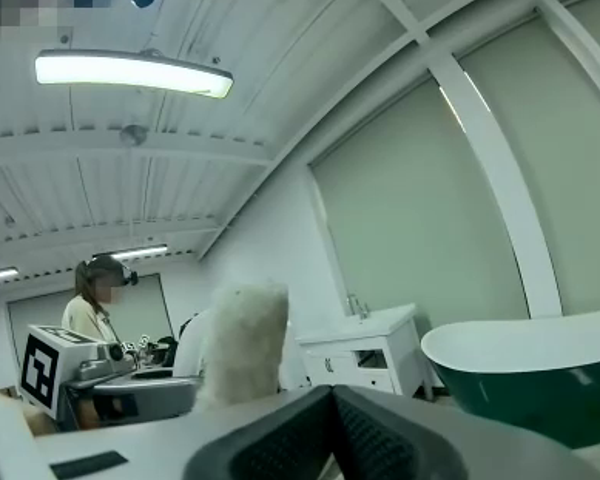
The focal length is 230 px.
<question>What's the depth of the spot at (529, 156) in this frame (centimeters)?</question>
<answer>about 103.4 cm</answer>
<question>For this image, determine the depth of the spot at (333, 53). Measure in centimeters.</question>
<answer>about 158.6 cm</answer>
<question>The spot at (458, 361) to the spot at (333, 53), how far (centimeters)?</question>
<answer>about 237.7 cm</answer>
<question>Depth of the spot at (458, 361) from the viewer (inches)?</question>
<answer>about 42.3 in</answer>
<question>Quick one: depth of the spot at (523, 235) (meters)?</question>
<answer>about 1.007 m</answer>
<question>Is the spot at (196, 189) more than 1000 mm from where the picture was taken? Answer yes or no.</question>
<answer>yes</answer>
